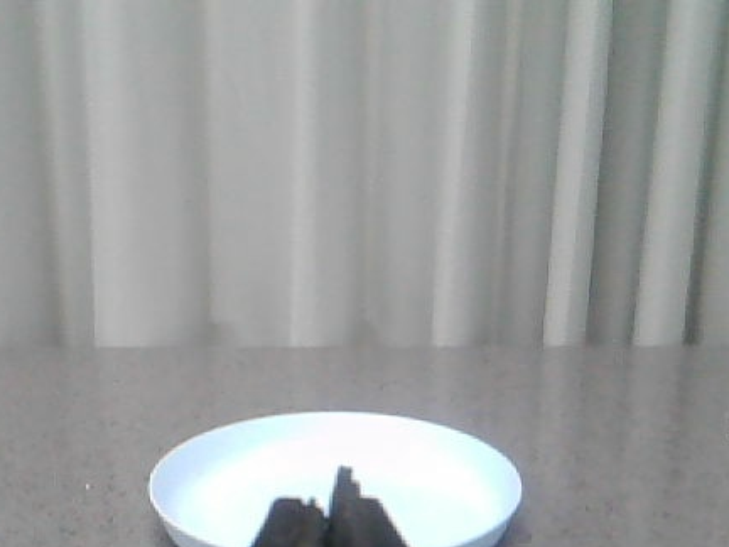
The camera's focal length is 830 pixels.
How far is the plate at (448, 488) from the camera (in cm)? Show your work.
Physical size ≈ 17.7 cm
Opposite edges: (149, 491), (520, 494)
Apparent size = √((520 - 149)² + (494 - 491)²) = 371 px
Distance from the camera = focal length · physical size / apparent size = 830 · 17.7 / 371 = 39.6 cm
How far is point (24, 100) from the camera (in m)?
0.708
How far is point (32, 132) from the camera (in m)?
0.716
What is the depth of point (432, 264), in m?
0.748
